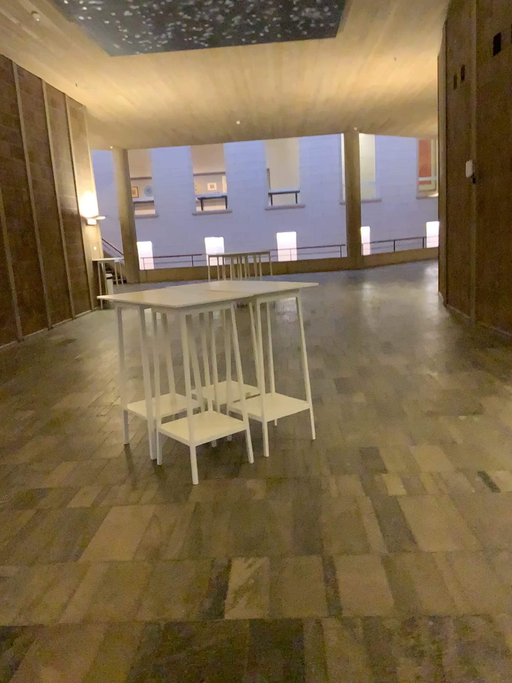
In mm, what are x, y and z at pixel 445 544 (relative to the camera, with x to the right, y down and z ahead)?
(919, 1014, 2732)

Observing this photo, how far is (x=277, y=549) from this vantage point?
2.78m

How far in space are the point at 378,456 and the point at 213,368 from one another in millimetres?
1341

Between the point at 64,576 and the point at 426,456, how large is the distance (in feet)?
7.62

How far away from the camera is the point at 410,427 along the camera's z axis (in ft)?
14.0

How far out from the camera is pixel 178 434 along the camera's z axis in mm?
3521

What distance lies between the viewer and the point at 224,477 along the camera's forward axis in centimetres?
367

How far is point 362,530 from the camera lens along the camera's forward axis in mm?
2898

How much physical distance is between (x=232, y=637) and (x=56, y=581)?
3.11 feet

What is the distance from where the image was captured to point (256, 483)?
140 inches

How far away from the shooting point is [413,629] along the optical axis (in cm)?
217

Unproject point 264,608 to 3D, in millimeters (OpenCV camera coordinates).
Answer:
(38, 1147, 2369)

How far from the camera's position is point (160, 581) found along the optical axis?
2592mm

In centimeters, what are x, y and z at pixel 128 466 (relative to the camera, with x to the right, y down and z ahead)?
(-88, 93, 394)

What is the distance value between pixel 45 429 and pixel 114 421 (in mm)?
575

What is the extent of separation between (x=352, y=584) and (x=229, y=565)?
582mm

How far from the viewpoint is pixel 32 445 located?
4.46 meters

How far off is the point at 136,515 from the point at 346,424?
1.88 meters
